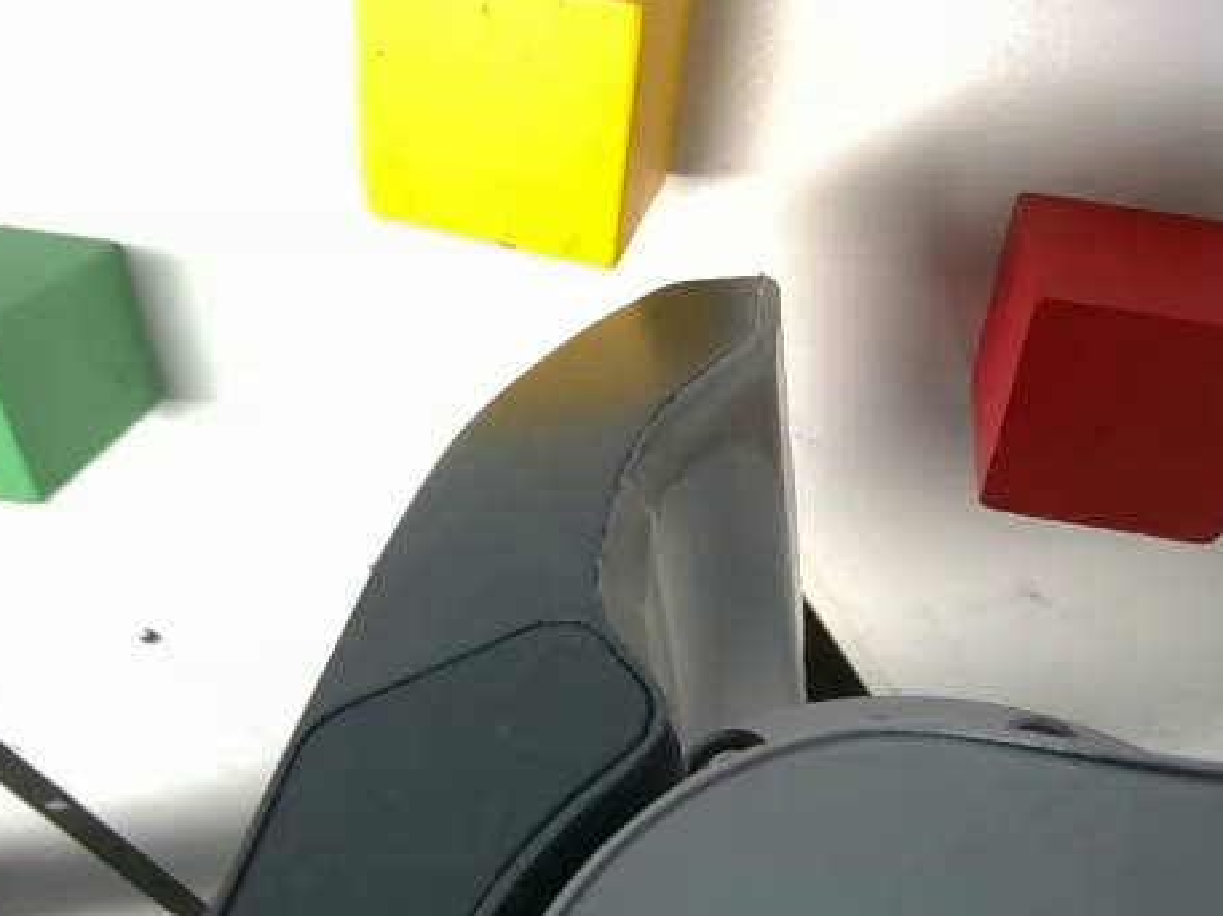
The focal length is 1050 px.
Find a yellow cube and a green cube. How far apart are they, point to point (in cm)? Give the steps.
Yellow cube: at (520, 36), depth ≈ 14.2 cm
Green cube: at (33, 354), depth ≈ 19.9 cm
Gap across the image ≈ 11.5 cm
Depth gap = 19.9 - 14.2 = 5.7 cm
Straight-line distance = √(gap across the image² + depth gap²) = √(11.5² + 5.7²) = 12.8 cm
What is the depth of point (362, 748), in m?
0.07
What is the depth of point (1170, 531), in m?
0.17
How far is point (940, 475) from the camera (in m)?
0.22
